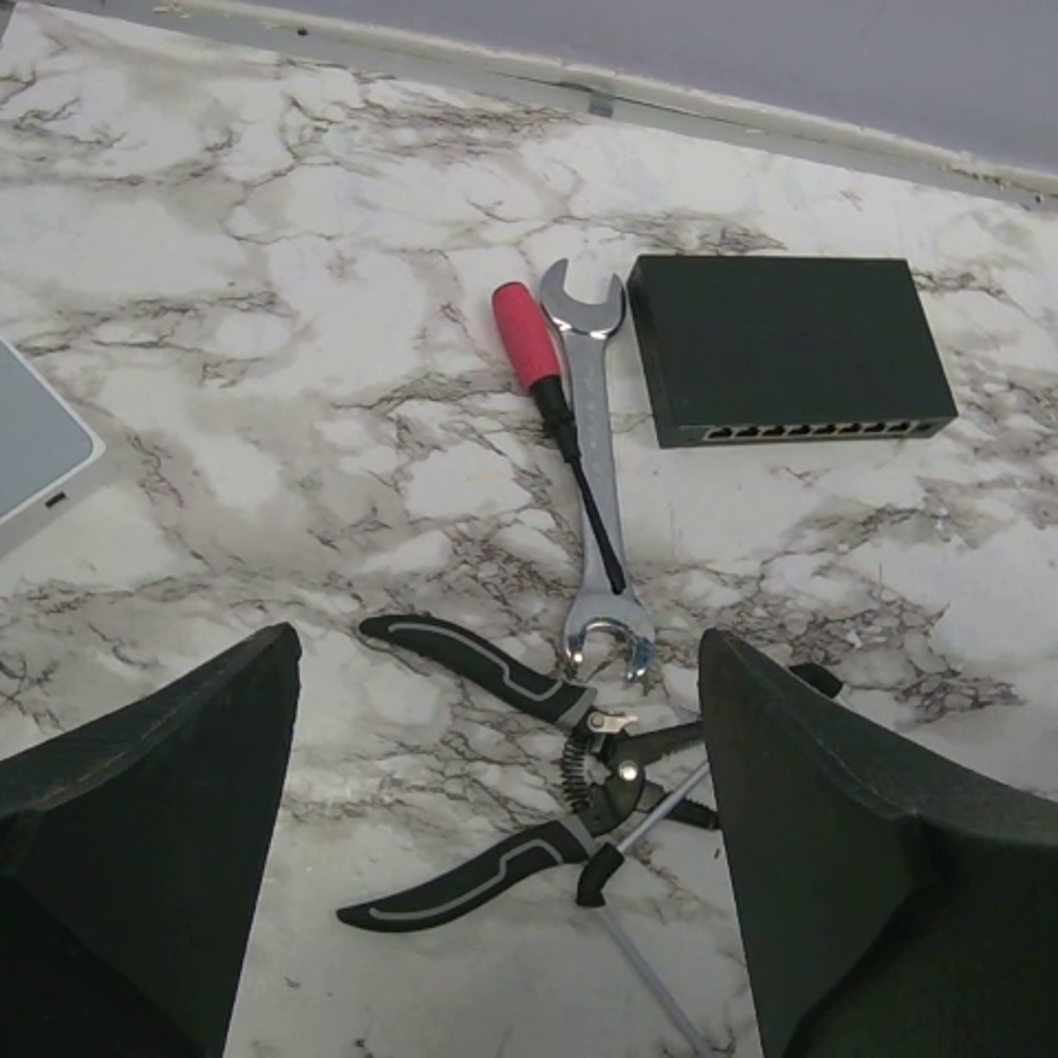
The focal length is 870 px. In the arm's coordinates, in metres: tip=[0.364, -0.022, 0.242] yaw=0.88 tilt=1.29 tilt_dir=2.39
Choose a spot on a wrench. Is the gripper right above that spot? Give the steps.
Wrench: at (585, 325)
Spot straight below the gripper: (413, 804)
Gap right in the picture ~ 0.075 m
Gap up in the picture ~ 0.237 m
Picture right, in the arm's axes = (cos(yaw), sin(yaw)) = (cos(0.88), sin(0.88)) = (0.637, 0.771)
Picture up, in the arm's axes = (-sin(yaw), cos(yaw)) = (-0.771, 0.637)
Move = gap right * picture right + gap up * picture up = 0.075 * (0.637, 0.771) + 0.237 * (-0.771, 0.637) = (-0.135, 0.209) m
Target = tip + move = (0.364, -0.022) + (-0.135, 0.209) = (0.229, 0.187) m
Distance to move = sqrt((-0.135)**2 + 0.209**2) = 0.249 m
Lined up (within 0.02 m)? 0.249 >= 0.02, so no
